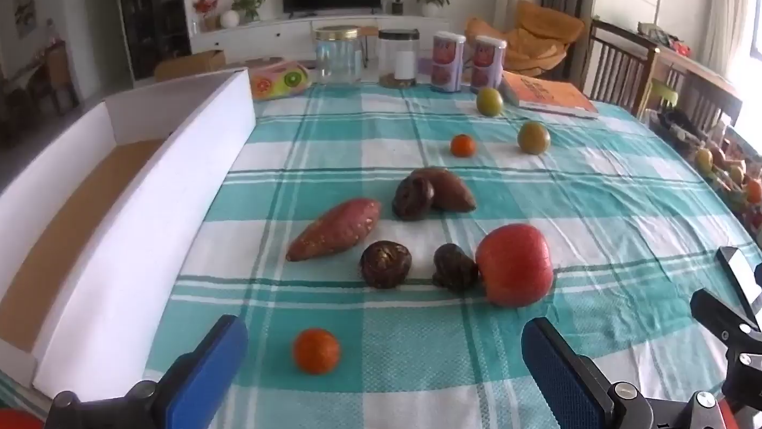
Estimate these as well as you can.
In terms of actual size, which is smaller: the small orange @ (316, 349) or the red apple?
The small orange.

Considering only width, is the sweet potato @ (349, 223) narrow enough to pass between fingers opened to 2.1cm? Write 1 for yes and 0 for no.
0

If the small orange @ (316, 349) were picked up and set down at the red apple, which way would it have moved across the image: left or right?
Right.

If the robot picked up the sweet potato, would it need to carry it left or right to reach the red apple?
Right.

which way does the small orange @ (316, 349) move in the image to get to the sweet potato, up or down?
Up.

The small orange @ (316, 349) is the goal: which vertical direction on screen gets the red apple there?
Down.

